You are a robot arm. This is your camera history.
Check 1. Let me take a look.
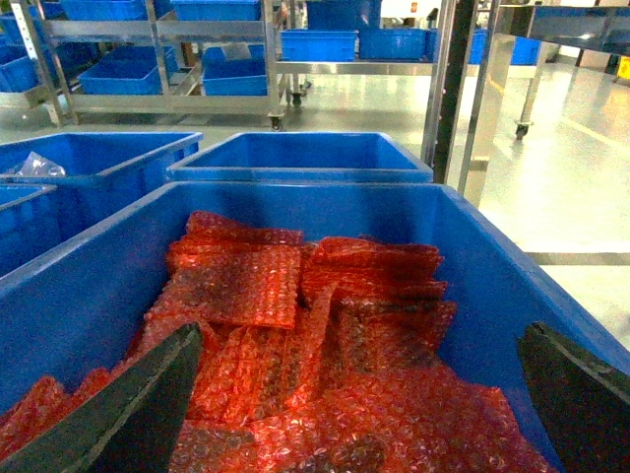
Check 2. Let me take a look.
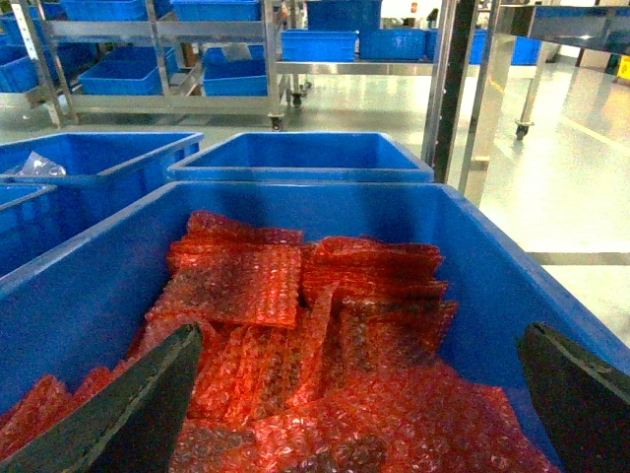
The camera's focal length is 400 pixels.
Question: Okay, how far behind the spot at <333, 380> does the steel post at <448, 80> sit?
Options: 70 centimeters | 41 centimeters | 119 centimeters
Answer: 41 centimeters

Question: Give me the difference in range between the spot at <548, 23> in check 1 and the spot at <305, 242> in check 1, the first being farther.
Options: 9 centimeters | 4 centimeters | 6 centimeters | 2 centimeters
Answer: 9 centimeters

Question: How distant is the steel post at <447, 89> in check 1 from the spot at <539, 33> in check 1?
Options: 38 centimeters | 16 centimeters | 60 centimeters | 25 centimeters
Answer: 16 centimeters

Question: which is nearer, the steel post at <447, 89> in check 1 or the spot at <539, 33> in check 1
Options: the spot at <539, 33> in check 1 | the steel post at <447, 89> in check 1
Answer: the spot at <539, 33> in check 1

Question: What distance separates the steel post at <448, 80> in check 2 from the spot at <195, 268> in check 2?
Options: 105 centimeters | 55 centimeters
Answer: 55 centimeters

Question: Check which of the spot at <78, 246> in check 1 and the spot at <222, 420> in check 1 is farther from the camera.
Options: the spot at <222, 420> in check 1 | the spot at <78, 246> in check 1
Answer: the spot at <78, 246> in check 1

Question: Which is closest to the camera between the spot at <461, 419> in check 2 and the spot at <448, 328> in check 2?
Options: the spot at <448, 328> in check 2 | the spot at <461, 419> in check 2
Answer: the spot at <461, 419> in check 2

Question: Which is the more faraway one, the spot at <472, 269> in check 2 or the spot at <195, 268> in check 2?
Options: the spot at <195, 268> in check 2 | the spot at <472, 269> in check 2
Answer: the spot at <195, 268> in check 2

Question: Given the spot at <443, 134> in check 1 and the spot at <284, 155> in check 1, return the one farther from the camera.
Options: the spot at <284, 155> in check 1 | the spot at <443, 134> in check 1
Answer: the spot at <284, 155> in check 1

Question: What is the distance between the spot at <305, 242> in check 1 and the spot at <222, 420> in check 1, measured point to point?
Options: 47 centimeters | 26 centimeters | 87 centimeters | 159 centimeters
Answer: 26 centimeters

